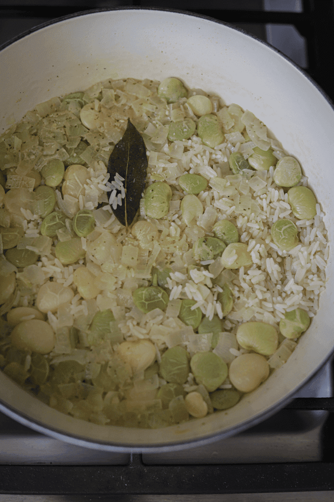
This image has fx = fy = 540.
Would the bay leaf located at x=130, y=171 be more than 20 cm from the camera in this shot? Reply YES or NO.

YES.

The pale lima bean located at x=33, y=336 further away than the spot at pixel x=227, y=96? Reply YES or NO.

NO.

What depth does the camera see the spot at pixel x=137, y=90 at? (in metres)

Approximately 0.389 m.

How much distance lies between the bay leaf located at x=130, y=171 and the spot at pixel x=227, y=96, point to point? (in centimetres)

Approximately 9.5 cm.

